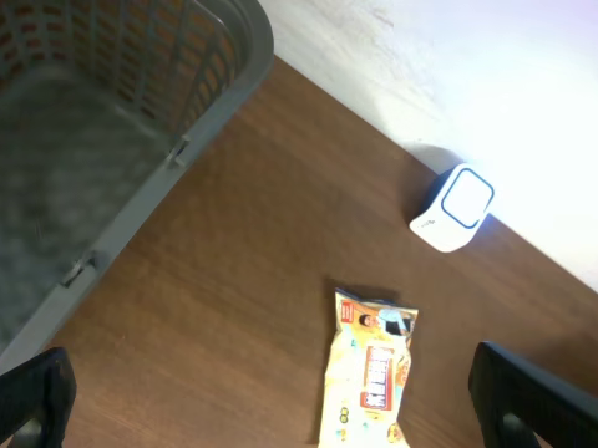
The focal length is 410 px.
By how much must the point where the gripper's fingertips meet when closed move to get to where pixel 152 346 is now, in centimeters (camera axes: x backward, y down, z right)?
(-39.8, 11.9, -17.6)

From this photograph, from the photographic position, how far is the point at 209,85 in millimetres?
424

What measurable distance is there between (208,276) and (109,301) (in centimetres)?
12.9

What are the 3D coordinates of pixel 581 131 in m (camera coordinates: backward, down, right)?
(-0.584, -0.130, 0.394)

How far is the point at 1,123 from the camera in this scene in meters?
0.468

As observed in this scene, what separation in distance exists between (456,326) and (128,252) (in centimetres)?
52.8

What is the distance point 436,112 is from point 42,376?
0.679 metres

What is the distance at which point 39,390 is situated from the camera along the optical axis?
0.079m

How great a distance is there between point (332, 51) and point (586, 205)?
0.487 m

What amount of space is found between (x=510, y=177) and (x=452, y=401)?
15.01 inches

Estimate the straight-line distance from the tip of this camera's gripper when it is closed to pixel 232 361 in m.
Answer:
0.463

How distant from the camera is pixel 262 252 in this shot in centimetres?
58.7

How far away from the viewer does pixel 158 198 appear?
0.283 m

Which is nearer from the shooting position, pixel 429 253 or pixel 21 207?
pixel 21 207

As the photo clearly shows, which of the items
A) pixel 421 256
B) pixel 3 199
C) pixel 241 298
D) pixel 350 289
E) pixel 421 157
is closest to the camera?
pixel 3 199

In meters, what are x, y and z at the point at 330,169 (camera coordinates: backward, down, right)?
(-0.678, -0.090, 0.052)

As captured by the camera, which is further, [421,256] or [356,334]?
[421,256]

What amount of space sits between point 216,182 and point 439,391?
469 millimetres

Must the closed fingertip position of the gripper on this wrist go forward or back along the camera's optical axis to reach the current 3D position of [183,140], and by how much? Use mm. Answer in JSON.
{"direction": "forward", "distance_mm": 198}

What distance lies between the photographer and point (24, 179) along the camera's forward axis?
0.461m

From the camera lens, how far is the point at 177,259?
536 mm

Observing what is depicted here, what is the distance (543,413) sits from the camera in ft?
0.241

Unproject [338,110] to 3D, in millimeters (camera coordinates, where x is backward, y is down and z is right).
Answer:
(-721, -202, 69)

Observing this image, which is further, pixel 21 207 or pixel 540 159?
pixel 540 159

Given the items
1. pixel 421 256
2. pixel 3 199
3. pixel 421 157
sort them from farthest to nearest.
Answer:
pixel 421 157, pixel 421 256, pixel 3 199

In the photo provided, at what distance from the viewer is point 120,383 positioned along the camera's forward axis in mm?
467

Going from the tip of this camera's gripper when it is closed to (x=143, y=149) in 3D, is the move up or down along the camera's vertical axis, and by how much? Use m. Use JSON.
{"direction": "up", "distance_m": 0.134}
